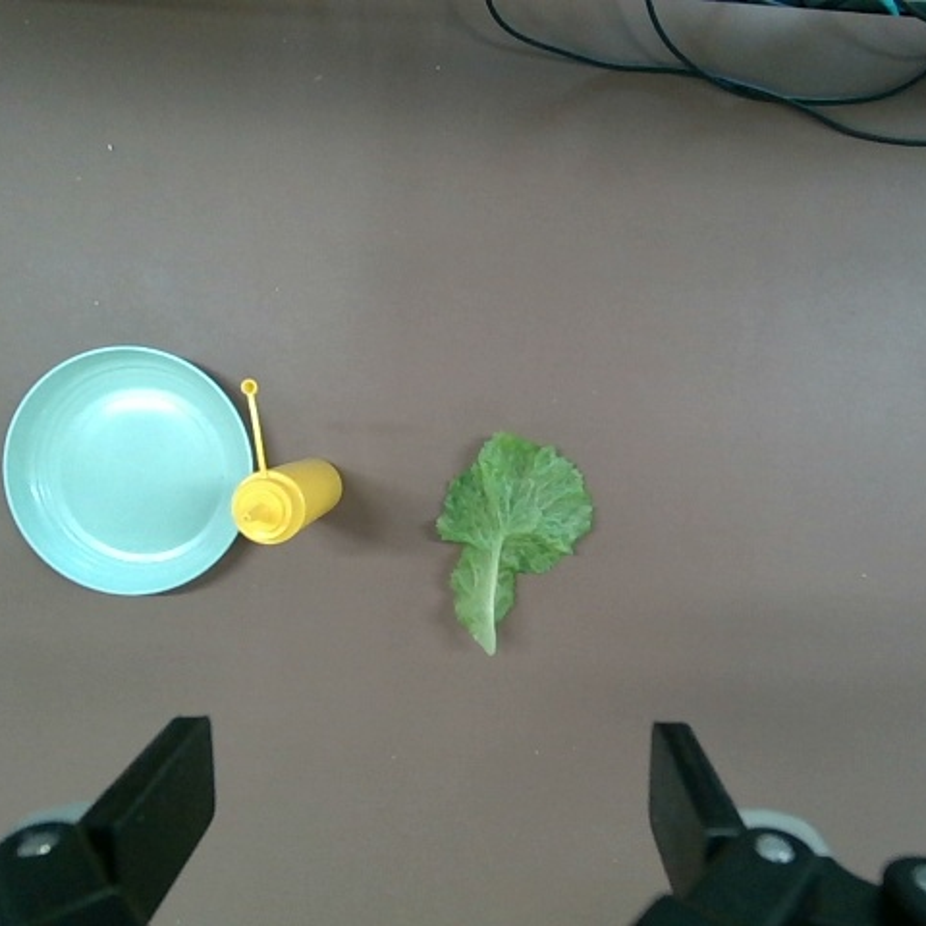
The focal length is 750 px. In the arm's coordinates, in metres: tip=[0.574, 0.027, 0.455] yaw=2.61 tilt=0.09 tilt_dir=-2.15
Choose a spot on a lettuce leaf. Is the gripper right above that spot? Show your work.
Lettuce leaf: at (519, 510)
Where the gripper would land: (469, 525)
Offset right in the picture ≈ 0.041 m
Offset up in the picture ≈ 0.013 m
Picture right, in the arm's axes = (cos(yaw), sin(yaw)) = (cos(2.61), sin(2.61)) = (-0.862, 0.507)
Picture up, in the arm's axes = (-sin(yaw), cos(yaw)) = (-0.507, -0.862)
Move = offset right × picture right + offset up × picture up = 0.041 × (-0.862, 0.507) + 0.013 × (-0.507, -0.862) = (-0.042, 0.010) m
Target = tip + move = (0.574, 0.027) + (-0.042, 0.010) = (0.532, 0.037) m
Length of the move = √((-0.042)² + 0.010²) = 0.043 m
Lined up (within 0.02 m)? 0.043 ≥ 0.02, so no
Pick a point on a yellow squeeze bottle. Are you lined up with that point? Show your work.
Yellow squeeze bottle: at (276, 502)
Where the gripper would land: (469, 525)
Offset right in the picture ≈ -0.117 m
Offset up in the picture ≈ 0.032 m
Picture right, in the arm's axes = (cos(yaw), sin(yaw)) = (cos(2.61), sin(2.61)) = (-0.862, 0.507)
Picture up, in the arm's axes = (-sin(yaw), cos(yaw)) = (-0.507, -0.862)
Move = offset right × picture right + offset up × picture up = -0.117 × (-0.862, 0.507) + 0.032 × (-0.507, -0.862) = (0.085, -0.087) m
Target = tip + move = (0.574, 0.027) + (0.085, -0.087) = (0.659, -0.060) m
Length of the move = √(0.085² + (-0.087)²) = 0.122 m
Lined up (within 0.02 m)? 0.122 ≥ 0.02, so no
